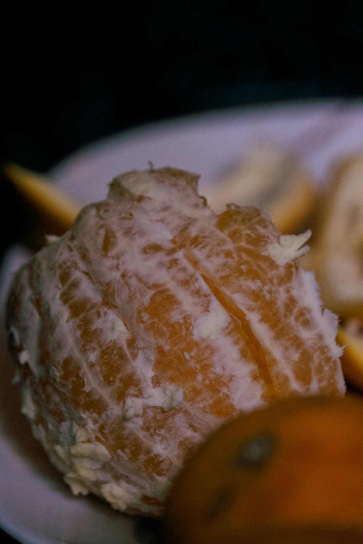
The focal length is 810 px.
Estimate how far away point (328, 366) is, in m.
0.167
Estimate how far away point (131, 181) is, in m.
0.178
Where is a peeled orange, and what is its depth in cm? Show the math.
Pixel: (160, 334)
Opposite edges: (35, 435), (307, 236)
Size in pixels = √((307 − 35)² + (435 − 236)²) = 337 px
True size ≈ 6.9 cm
Distance from the camera = focal length × true size ÷ size in pixels = 810 × 6.9 ÷ 337 = 16.6 cm
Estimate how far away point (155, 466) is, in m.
0.165
